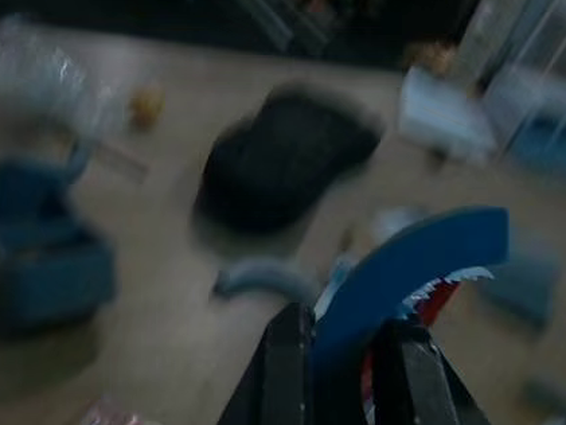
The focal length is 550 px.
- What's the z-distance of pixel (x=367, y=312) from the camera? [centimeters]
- about 8.9 cm
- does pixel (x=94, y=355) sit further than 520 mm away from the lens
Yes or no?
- no
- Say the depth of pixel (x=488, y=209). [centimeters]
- about 9.2 cm
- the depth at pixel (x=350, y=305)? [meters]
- about 0.089 m
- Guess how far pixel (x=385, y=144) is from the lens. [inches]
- about 18.9 in
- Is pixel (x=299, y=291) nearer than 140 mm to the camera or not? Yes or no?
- no
